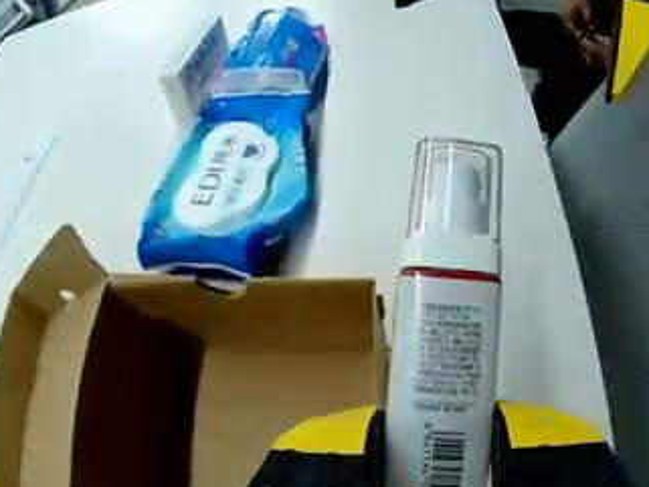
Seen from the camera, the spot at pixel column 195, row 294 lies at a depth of 21.6 cm.
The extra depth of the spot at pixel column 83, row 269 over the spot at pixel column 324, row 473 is 14.6 cm.
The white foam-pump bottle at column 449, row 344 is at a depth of 9.9 cm.
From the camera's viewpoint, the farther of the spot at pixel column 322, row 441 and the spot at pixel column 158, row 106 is the spot at pixel column 158, row 106.
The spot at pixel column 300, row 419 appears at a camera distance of 24.9 cm.
